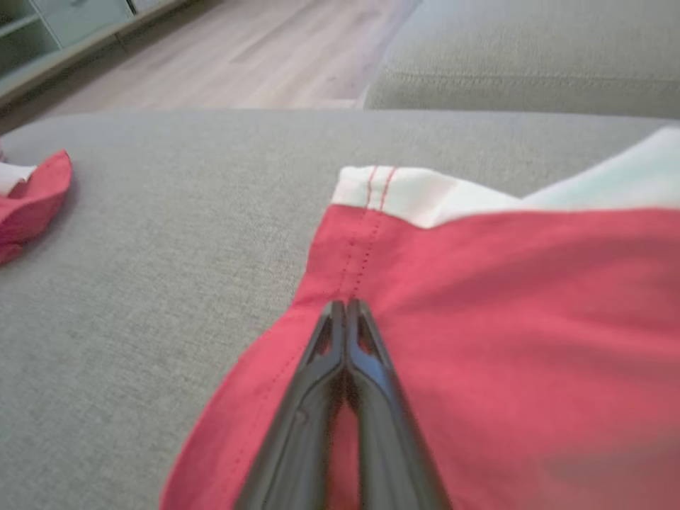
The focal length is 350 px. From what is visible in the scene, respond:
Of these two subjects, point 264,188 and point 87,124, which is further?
point 87,124

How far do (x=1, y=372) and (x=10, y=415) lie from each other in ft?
0.083

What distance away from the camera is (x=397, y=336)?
0.103 meters

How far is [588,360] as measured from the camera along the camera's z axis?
0.089 meters

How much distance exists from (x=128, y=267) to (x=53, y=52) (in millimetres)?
2104

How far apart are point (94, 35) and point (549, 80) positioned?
2137 mm

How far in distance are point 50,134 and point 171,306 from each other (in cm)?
32.1

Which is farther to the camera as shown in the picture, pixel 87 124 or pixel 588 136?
pixel 87 124

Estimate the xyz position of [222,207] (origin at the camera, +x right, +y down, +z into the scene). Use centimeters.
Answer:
(-6.4, -2.6, 19.2)

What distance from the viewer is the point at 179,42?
193.9 cm

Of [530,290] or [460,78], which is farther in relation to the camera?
[460,78]

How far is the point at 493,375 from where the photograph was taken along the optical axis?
0.299ft

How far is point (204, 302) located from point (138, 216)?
9.0 centimetres

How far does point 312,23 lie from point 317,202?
73.99 inches

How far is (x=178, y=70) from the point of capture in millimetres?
1623

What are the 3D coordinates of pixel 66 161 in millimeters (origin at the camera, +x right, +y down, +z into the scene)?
(-192, -66, 246)

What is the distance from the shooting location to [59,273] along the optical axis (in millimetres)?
177

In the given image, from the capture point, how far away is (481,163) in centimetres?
18.3

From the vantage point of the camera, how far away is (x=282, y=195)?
0.190 m

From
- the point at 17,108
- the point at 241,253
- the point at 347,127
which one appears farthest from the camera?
the point at 17,108

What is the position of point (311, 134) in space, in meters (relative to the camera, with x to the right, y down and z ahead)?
(-0.019, -0.079, 0.239)

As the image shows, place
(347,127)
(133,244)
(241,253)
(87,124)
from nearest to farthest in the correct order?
1. (241,253)
2. (133,244)
3. (347,127)
4. (87,124)

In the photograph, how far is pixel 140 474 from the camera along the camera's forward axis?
102mm
